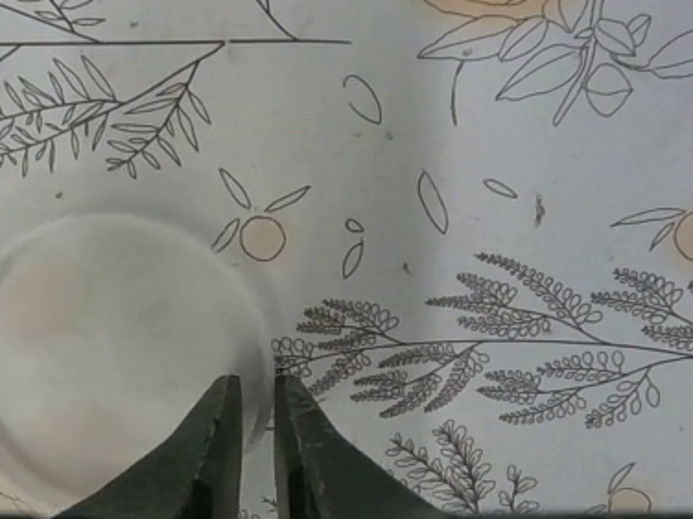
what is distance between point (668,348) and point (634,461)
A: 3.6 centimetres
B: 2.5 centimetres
B
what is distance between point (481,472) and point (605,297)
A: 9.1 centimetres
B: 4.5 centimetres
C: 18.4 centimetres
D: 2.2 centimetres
B
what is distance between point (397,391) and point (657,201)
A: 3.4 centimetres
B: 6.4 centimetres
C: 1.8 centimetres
B
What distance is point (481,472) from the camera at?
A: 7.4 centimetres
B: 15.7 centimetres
B
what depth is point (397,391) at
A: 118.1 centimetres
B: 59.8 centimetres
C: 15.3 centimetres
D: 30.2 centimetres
C
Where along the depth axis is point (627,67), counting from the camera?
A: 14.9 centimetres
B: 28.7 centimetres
A
